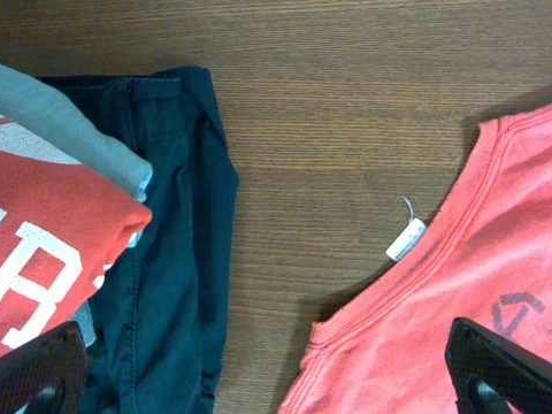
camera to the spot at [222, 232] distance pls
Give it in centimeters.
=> 25.3 cm
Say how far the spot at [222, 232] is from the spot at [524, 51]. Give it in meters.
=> 0.255 m
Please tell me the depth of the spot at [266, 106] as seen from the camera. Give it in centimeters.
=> 27.9 cm
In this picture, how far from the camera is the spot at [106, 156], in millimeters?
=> 212 mm
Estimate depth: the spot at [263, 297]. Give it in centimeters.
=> 26.6 cm
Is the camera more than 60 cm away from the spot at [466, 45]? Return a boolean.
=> false
